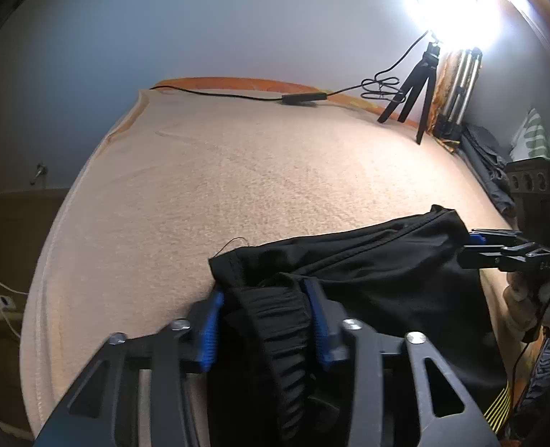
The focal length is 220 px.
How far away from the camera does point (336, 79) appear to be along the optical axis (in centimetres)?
35.8

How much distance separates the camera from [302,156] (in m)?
0.205

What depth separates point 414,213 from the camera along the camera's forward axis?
0.627 feet

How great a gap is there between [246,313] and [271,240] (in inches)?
2.37

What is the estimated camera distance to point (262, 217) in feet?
0.500

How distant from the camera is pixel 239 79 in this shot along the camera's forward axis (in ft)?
1.097

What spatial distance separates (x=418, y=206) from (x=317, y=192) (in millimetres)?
119

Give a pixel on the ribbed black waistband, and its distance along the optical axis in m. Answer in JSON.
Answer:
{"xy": [281, 332], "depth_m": 0.085}

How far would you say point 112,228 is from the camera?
0.405 feet

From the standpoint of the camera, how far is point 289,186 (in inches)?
6.95

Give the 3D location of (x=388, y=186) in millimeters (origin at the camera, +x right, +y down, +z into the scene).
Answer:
(119, -38, 207)

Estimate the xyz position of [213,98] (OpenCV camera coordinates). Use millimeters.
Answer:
(-84, -173, 262)

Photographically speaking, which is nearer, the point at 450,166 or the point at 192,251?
the point at 192,251

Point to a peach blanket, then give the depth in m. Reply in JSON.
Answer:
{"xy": [252, 174], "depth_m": 0.177}

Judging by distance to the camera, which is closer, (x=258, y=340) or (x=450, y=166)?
(x=258, y=340)

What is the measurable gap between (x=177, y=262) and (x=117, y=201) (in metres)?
0.074

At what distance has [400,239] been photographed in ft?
0.495

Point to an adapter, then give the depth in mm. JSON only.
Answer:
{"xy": [303, 98], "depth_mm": 284}

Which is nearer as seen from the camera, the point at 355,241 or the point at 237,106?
the point at 355,241

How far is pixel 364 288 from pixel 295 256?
4.8 cm

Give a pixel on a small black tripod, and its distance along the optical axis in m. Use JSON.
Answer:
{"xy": [414, 92], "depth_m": 0.280}
